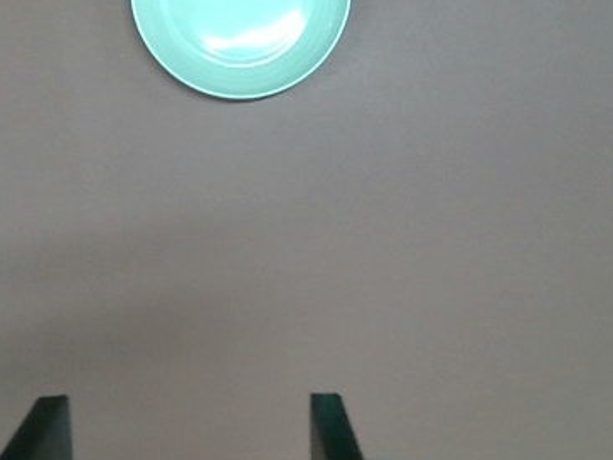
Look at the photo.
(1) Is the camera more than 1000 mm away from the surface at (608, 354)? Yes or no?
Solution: No.
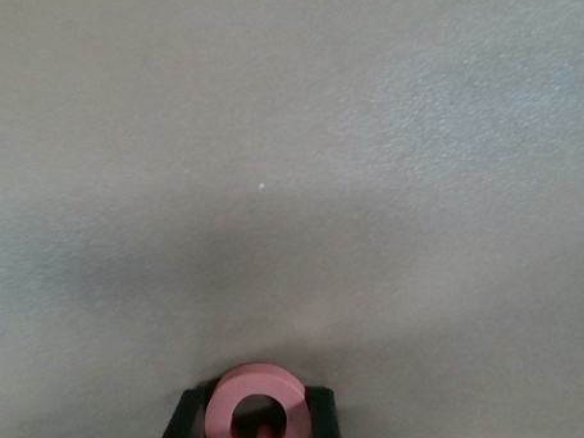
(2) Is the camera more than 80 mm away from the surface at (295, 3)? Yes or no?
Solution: Yes.
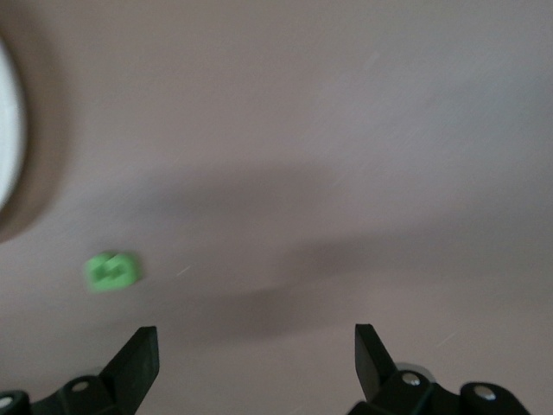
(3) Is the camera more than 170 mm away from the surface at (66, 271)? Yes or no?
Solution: Yes.
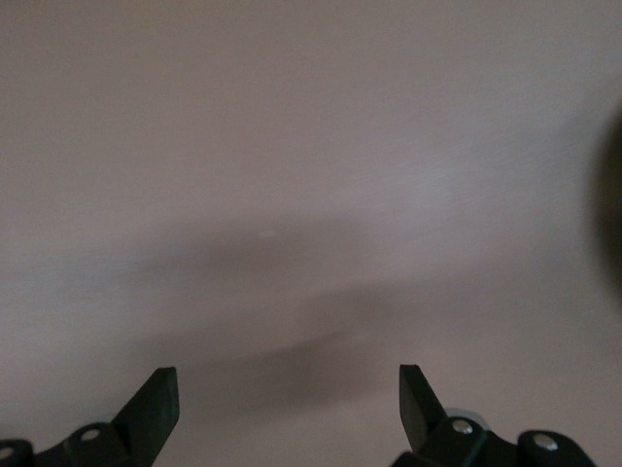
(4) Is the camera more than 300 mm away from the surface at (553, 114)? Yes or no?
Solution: No.
